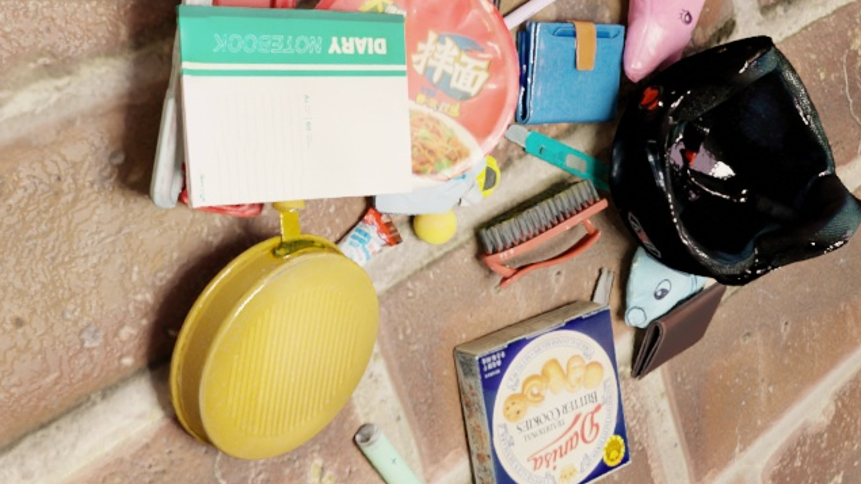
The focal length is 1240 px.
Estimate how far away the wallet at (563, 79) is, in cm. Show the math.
Edge pixels: (520, 72), (621, 72)
True size across the line of sight ≈ 10.3 cm
Size in the image = 621 − 520 = 101 px
Distance = focal length × true size ÷ size in the image = 1240 × 10.3 ÷ 101 = 126.5 cm
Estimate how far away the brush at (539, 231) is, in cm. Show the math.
Edge pixels: (482, 262), (607, 200)
True size across the line of sight ≈ 14.0 cm
Size in the image = √((607 − 482)² + (262 − 200)²) = 140 px
Distance = focal length × true size ÷ size in the image = 1240 × 14.0 ÷ 140 = 124.0 cm
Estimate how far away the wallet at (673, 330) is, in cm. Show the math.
Edge pixels: (632, 359), (723, 297)
True size across the line of sight ≈ 12.5 cm
Size in the image = √((723 − 632)² + (359 − 297)²) = 110 px
Distance = focal length × true size ÷ size in the image = 1240 × 12.5 ÷ 110 = 140.9 cm
